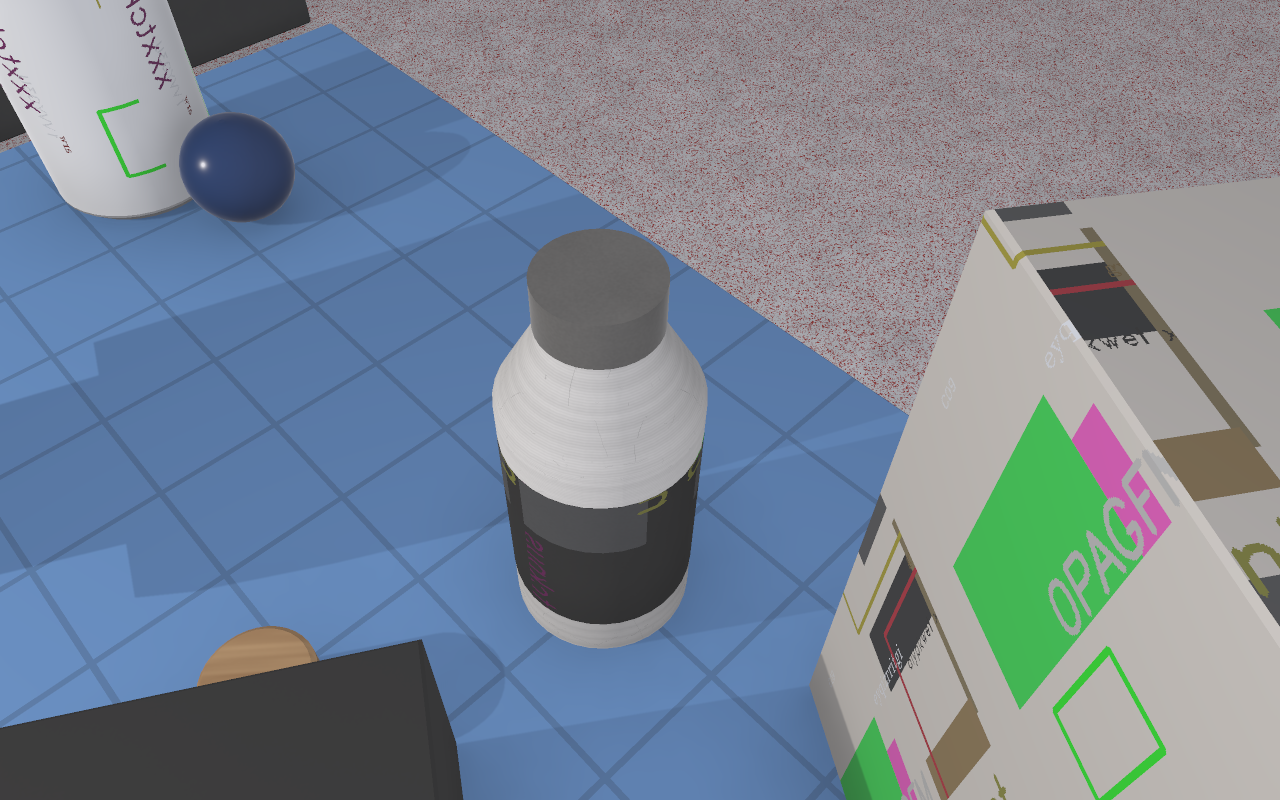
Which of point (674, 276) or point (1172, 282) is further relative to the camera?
point (674, 276)

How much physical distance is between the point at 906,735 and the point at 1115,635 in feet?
0.284

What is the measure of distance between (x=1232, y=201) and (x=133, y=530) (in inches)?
11.76

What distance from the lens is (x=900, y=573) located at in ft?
0.629

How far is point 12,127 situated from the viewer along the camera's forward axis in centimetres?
163.1

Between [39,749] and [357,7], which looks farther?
[357,7]

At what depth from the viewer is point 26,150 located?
42.2 cm

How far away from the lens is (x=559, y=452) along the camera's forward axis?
0.210 m

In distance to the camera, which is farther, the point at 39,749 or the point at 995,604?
the point at 39,749

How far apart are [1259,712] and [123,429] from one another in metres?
0.327

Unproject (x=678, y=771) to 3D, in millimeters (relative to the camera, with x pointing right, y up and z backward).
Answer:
(10, -98, -253)

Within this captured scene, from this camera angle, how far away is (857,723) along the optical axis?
0.757 ft

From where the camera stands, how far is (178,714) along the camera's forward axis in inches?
7.73

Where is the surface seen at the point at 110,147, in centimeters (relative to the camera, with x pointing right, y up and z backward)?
(-20.1, 9.6, -36.4)

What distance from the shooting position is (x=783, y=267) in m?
1.471

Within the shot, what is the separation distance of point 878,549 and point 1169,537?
9.3 centimetres

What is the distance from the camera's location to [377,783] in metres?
0.188

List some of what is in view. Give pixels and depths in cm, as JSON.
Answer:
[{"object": "bottle", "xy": [600, 441], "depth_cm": 20.8}]
